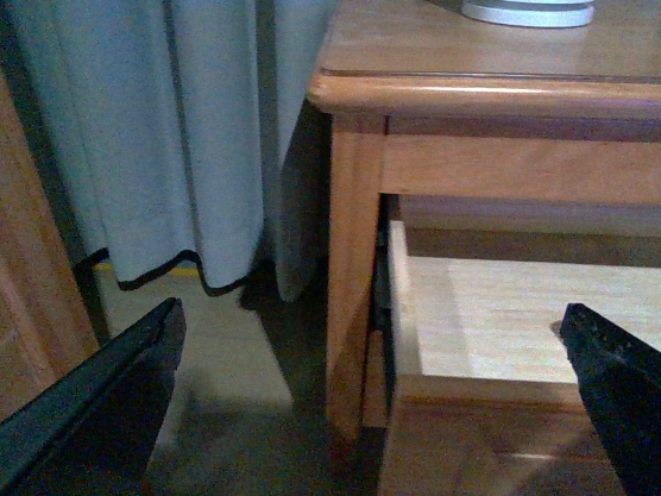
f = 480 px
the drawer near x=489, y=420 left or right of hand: right
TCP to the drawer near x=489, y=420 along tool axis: 5.0 cm
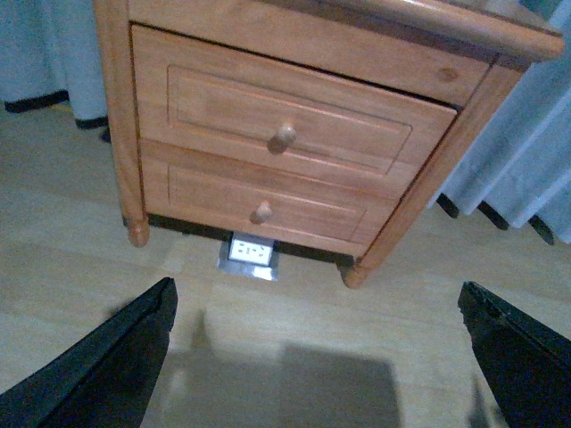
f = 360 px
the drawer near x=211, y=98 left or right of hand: left
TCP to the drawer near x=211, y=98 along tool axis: 34.9 cm
